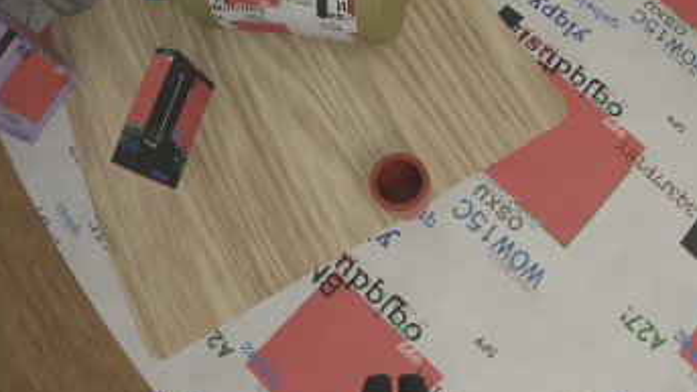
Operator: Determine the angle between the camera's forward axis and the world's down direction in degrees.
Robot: 18
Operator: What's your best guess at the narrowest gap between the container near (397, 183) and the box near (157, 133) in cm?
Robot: 13.2
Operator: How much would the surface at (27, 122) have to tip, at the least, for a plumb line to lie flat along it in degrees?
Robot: 0
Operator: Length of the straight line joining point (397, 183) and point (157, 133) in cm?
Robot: 14.6
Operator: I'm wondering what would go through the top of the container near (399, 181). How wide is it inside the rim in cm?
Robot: 2.4
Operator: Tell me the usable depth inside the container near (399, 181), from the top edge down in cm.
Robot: 3.1
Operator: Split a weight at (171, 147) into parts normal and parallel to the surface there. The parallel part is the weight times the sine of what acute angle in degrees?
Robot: 90
